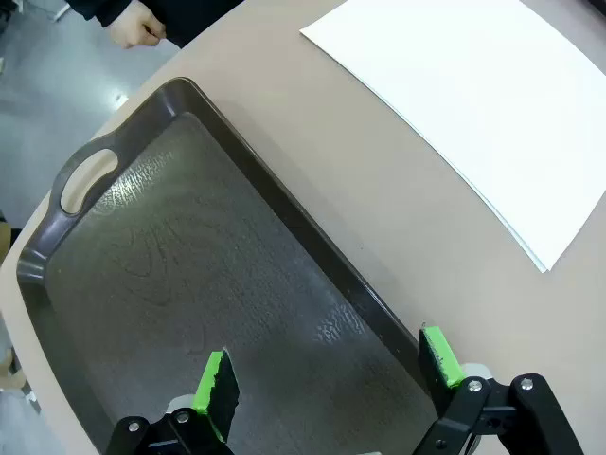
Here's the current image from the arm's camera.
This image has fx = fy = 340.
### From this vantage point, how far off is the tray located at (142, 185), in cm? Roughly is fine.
28 cm

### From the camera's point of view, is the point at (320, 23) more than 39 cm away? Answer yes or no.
no

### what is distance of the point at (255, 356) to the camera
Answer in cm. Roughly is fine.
25 cm

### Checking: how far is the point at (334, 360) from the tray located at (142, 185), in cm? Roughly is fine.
22 cm

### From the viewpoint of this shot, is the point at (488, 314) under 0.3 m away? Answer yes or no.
yes

